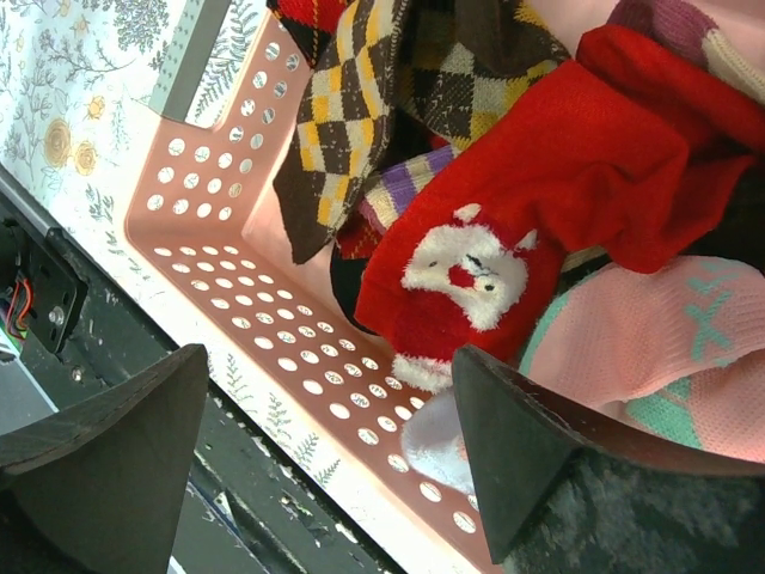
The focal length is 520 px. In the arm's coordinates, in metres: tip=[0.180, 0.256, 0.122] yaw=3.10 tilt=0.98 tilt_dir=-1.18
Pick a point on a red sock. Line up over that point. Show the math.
Red sock: pixel (613, 158)
Spot straight below the gripper: (411, 338)
Error right in the image ≈ 0.068 m
Error up in the image ≈ 0.059 m
Image right, in the arm's axes = (cos(yaw), sin(yaw)) = (cos(3.10), sin(3.10)) = (-0.999, 0.042)
Image up, in the arm's axes = (-sin(yaw), cos(yaw)) = (-0.042, -0.999)
Move = error right × image right + error up × image up = 0.068 × (-0.999, 0.042) + 0.059 × (-0.042, -0.999) = (-0.070, -0.056) m
Goal = tip + move = (0.180, 0.256) + (-0.070, -0.056) = (0.110, 0.200) m
Length of the move = √((-0.070)² + (-0.056)²) = 0.090 m
Lined up to begin with (within 0.02 m)? 0.090 ≥ 0.02, so no
